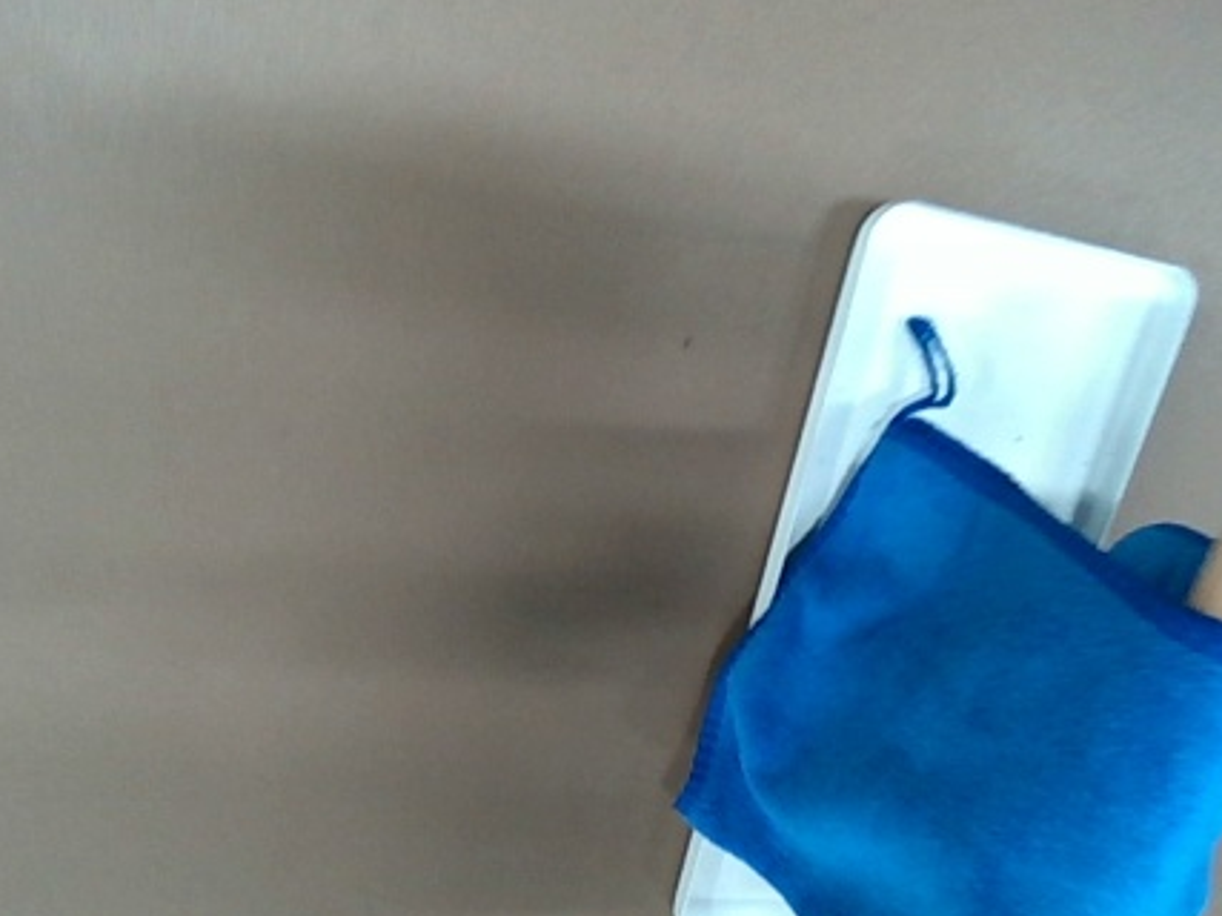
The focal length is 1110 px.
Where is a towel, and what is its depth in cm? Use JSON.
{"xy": [985, 748], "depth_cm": 25.1}
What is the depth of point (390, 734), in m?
0.330
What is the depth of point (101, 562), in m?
0.290
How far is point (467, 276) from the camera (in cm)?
28.4
